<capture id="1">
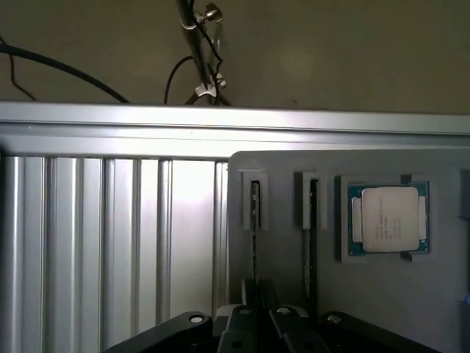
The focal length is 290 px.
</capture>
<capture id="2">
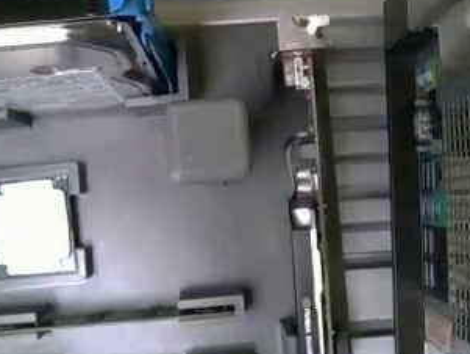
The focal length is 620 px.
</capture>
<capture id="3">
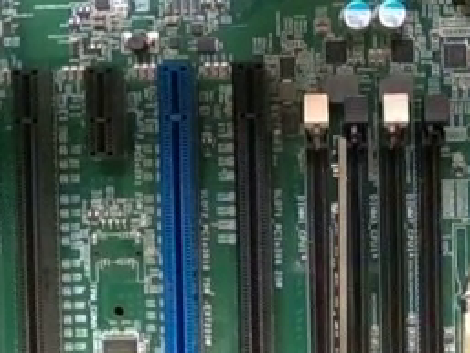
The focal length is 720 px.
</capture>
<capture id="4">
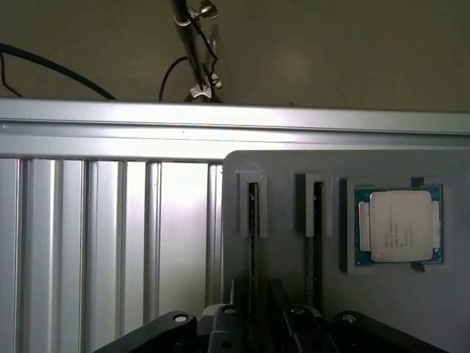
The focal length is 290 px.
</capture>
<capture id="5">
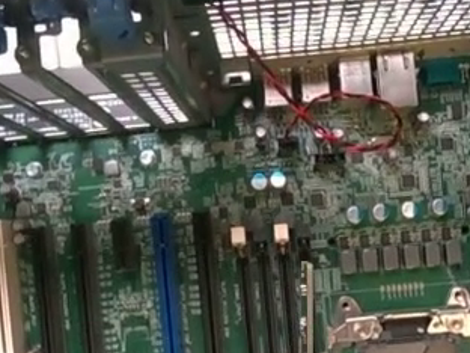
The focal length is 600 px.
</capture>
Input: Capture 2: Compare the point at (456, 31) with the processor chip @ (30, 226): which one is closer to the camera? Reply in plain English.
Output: Going with the point at (456, 31).
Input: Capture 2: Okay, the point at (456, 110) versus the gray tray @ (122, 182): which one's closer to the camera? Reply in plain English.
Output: The point at (456, 110).
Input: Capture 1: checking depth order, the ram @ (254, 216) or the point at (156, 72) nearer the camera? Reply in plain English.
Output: That would be the ram @ (254, 216).
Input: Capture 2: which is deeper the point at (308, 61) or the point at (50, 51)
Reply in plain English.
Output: The point at (308, 61).
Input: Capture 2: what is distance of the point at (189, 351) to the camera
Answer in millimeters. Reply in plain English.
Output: Approximately 346 millimeters.
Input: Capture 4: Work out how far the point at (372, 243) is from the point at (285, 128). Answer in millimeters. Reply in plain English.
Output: 88 millimeters
